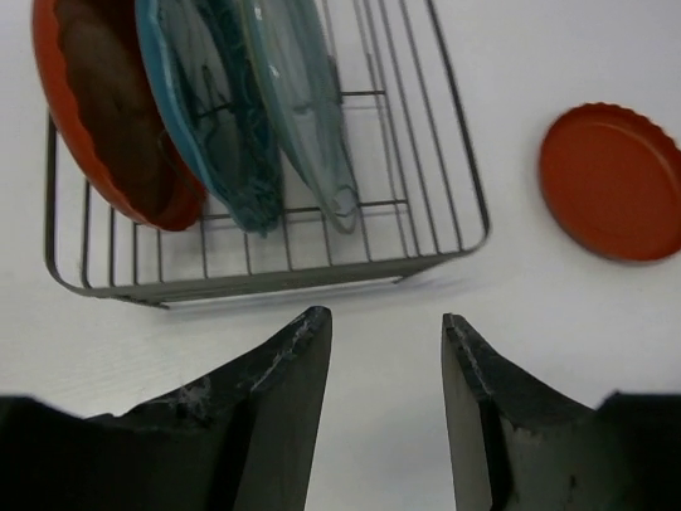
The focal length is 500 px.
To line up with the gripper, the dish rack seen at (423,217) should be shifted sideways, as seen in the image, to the left.
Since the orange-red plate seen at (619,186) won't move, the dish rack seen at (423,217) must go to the right in the image to meet it.
